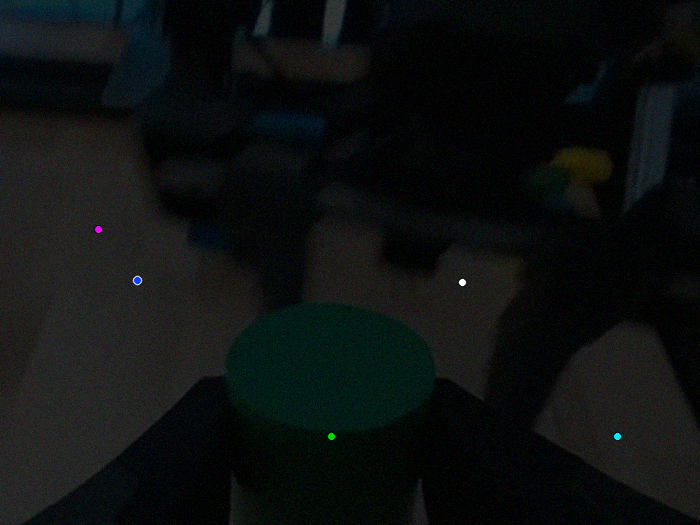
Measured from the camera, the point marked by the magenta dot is 475 mm away.
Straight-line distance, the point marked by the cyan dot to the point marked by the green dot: 390 mm.
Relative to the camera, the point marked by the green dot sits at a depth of 84 mm.
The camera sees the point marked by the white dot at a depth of 500 mm.
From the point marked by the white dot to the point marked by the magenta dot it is 272 mm.
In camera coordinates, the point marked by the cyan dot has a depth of 428 mm.
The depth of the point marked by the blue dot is 446 mm.
